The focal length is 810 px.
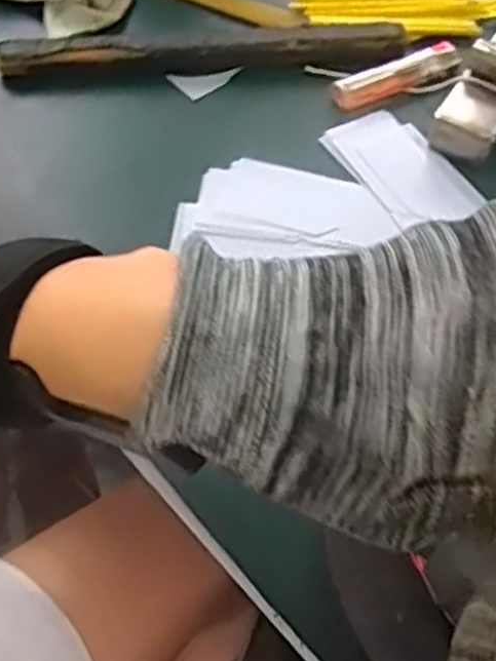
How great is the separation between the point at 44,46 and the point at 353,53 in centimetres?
19.7

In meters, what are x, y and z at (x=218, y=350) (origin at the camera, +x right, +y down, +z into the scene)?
(-0.007, 0.005, 0.202)

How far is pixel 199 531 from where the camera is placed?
0.380 metres

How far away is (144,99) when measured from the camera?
0.511 metres

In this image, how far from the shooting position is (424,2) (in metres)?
0.530

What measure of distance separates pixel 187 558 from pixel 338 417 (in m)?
0.421

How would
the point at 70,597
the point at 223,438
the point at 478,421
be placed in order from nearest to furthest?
1. the point at 478,421
2. the point at 223,438
3. the point at 70,597

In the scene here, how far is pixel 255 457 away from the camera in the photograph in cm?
20.5

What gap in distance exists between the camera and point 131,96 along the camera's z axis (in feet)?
1.678

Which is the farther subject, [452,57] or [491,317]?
[452,57]

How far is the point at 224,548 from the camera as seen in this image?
1.242 ft

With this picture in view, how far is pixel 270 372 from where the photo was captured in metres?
0.200

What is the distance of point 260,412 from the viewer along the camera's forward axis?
20.0 cm

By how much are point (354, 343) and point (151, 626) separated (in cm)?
43.6

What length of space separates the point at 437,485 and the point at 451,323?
1.54 inches

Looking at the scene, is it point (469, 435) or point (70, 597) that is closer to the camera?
point (469, 435)

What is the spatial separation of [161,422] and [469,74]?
0.365 m

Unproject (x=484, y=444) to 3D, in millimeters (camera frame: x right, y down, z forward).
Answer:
(53, 26, 187)

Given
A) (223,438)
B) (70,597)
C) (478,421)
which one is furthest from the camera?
(70,597)

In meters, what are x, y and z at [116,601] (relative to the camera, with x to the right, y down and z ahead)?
(-0.092, 0.188, 0.574)

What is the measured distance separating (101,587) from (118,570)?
16 millimetres

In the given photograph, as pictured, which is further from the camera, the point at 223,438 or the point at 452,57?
the point at 452,57

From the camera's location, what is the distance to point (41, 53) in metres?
0.505
